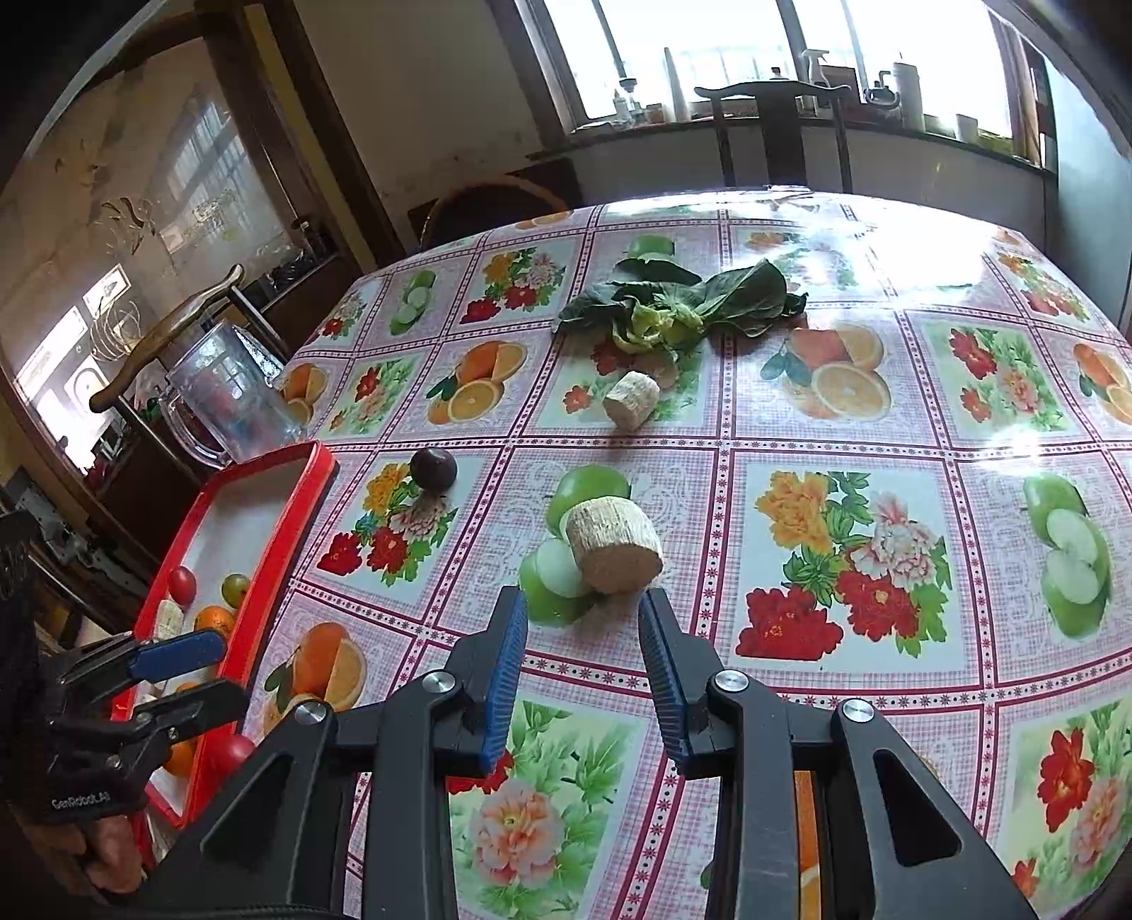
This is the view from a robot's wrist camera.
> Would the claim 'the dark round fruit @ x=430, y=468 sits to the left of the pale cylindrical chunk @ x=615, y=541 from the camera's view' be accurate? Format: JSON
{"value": "yes"}
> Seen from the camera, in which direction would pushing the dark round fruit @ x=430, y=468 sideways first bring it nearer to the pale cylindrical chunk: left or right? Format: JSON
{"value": "right"}
